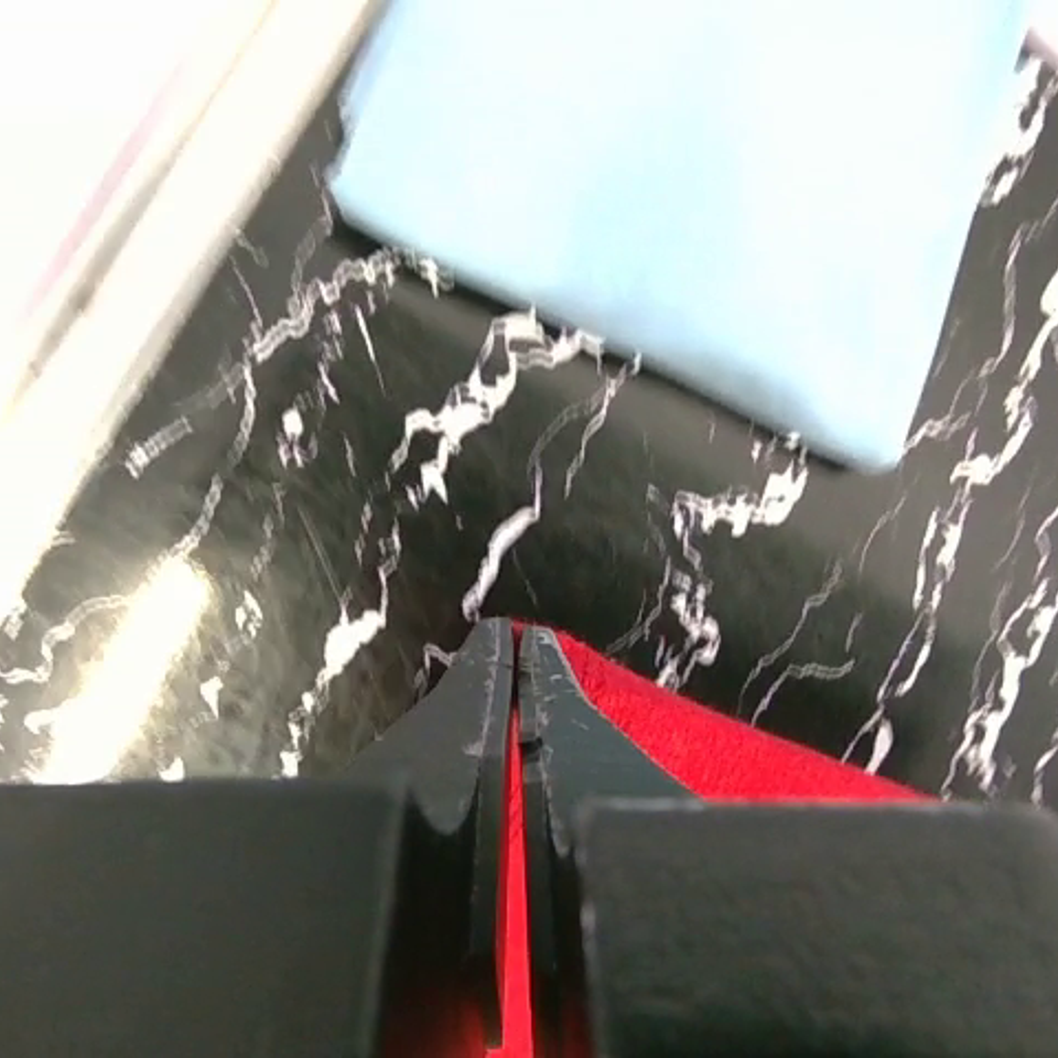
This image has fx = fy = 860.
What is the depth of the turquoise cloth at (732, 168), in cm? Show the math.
Physical size ≈ 25.8 cm
Opposite edges: (364, 51), (961, 241)
Apparent size = √((961 - 364)² + (241 - 51)²) = 627 px
Depth = focal length × physical size / apparent size = 860 × 25.8 / 627 = 35.4 cm
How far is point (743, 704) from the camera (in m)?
0.371
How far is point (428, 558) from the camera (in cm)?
33.7
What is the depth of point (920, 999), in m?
0.030
